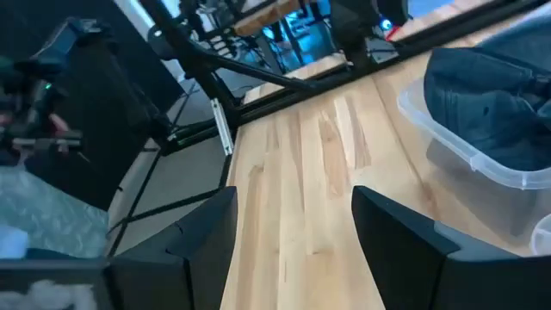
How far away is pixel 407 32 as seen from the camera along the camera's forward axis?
708 mm

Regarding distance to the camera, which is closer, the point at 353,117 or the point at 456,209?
the point at 456,209

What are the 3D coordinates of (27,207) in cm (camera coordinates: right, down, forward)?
(-169.0, 35.4, 189.7)

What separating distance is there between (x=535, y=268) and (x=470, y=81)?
349 mm

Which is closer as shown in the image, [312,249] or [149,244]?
[149,244]

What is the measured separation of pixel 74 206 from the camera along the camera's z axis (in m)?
2.182

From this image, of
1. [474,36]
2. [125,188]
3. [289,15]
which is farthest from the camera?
[125,188]

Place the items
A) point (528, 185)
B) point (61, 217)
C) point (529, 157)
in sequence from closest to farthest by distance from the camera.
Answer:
point (528, 185) → point (529, 157) → point (61, 217)

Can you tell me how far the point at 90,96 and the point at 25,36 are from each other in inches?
24.84

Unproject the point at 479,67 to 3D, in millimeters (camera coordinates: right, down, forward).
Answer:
(231, -100, 315)

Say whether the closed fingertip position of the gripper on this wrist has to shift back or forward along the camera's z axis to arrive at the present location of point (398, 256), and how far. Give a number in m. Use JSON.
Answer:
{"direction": "back", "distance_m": 0.032}

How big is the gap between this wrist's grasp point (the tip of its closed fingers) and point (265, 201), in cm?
44.5

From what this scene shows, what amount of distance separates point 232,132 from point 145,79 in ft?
9.259

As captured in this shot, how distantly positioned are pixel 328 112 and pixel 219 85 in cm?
28.4

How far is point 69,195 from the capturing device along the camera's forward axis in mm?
2168

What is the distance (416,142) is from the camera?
1.552ft

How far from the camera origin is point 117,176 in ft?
8.848

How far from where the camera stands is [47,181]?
6.701 feet

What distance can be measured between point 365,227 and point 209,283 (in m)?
0.054

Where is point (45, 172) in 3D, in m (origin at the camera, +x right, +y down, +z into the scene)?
(-1.681, 0.127, 2.027)

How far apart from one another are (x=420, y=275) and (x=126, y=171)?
3.154 m

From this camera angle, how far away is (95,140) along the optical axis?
100.85 inches

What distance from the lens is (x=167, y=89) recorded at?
11.264 ft

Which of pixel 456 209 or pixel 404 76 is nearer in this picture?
pixel 456 209

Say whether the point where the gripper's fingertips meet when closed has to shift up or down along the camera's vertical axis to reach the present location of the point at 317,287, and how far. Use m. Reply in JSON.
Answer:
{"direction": "down", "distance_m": 0.163}

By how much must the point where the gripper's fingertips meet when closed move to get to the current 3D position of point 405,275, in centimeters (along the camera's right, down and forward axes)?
(2.4, 1.3, -3.5)

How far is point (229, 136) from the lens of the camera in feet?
2.408
